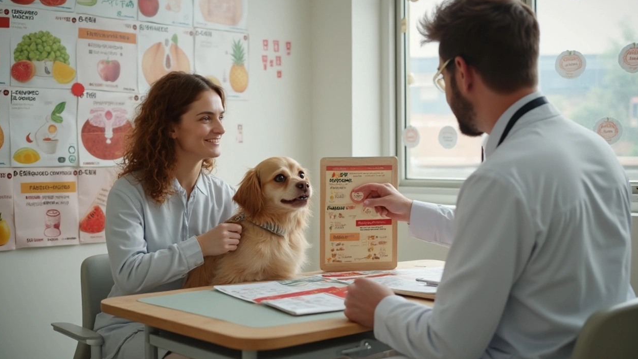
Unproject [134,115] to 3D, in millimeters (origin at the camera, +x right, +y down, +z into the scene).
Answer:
(-842, -291, 2828)

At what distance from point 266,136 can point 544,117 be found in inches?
89.5

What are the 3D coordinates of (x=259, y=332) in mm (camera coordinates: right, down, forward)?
(-116, 298, 1208)

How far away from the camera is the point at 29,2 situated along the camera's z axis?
258cm

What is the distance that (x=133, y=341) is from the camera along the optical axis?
1786 millimetres

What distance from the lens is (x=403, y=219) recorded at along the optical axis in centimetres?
200

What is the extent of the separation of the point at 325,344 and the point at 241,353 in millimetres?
186

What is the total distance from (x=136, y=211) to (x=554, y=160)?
4.24 feet

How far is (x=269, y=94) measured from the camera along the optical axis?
3385mm

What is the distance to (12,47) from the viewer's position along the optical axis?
8.35 ft

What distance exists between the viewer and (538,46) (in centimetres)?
124

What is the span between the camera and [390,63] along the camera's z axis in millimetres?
3450

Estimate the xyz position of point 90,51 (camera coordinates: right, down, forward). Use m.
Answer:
(-1.01, -0.57, 2.74)

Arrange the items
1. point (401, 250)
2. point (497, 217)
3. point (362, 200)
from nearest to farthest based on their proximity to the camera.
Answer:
point (497, 217)
point (362, 200)
point (401, 250)

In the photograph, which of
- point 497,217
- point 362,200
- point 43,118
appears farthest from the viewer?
point 43,118

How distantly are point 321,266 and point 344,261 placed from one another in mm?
76

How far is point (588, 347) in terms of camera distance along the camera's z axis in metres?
1.02

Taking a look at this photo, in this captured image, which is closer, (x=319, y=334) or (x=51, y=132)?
(x=319, y=334)

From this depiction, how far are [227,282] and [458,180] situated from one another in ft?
5.53

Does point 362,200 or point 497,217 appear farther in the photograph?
point 362,200

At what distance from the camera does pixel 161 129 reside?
210 cm

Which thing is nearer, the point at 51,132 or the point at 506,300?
the point at 506,300

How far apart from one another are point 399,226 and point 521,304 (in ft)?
6.75
